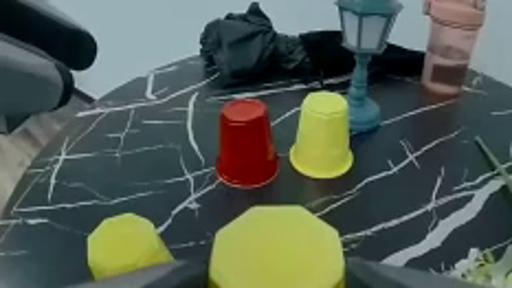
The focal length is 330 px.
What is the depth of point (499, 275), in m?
0.197
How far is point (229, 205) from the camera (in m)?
0.329
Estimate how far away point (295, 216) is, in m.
0.124
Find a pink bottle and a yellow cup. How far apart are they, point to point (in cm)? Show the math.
Pink bottle: at (455, 3), depth: about 45.5 cm
Yellow cup: at (324, 126), depth: about 34.1 cm
Difference across the image: about 28.5 cm
Depth difference = 45.5 - 34.1 = 11.4 cm
Distance = sqrt(difference across the image^2 + depth difference^2) = sqrt(28.5^2 + 11.4^2) = 30.7 cm
